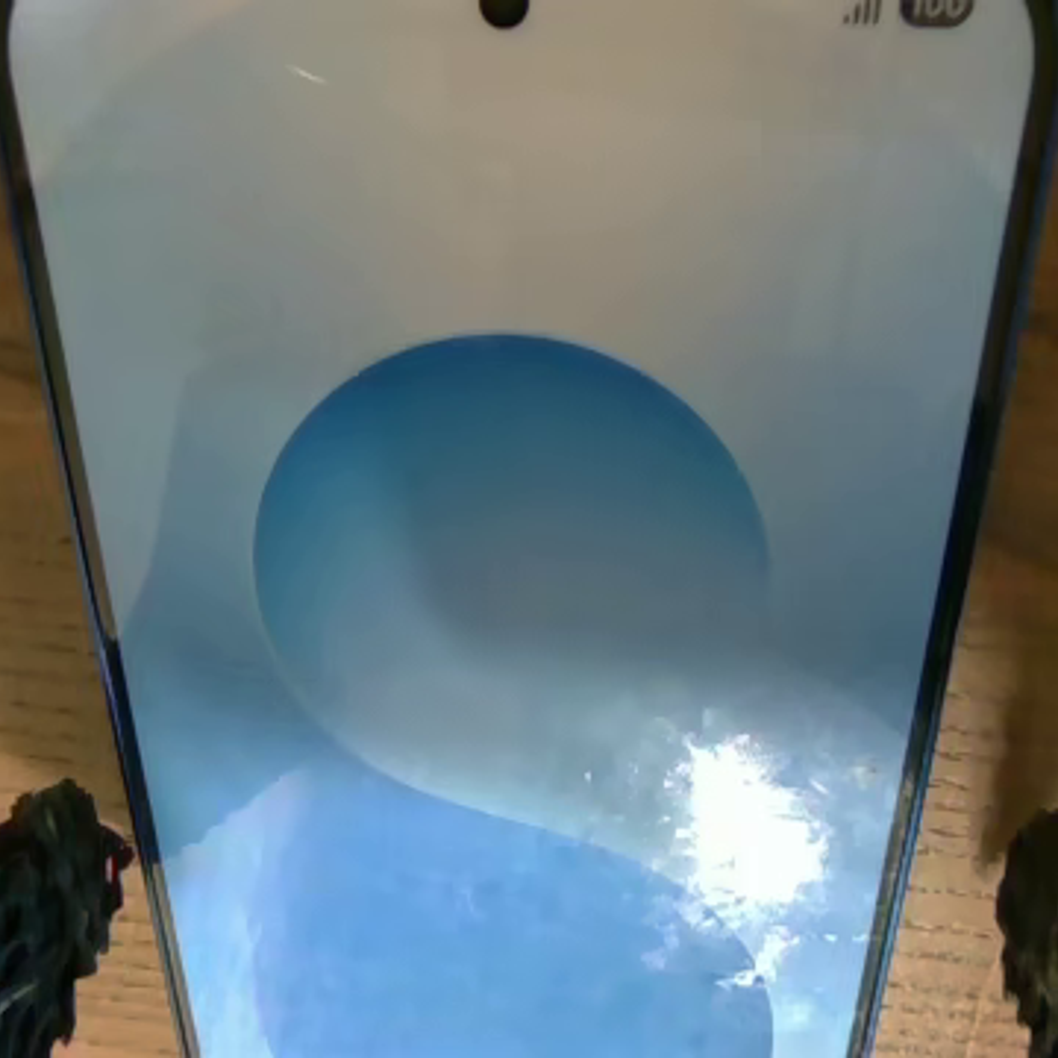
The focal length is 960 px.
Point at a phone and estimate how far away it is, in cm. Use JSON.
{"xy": [524, 280], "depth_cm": 6.9}
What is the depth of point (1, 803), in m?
0.103
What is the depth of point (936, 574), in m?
0.079
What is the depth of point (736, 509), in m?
0.077
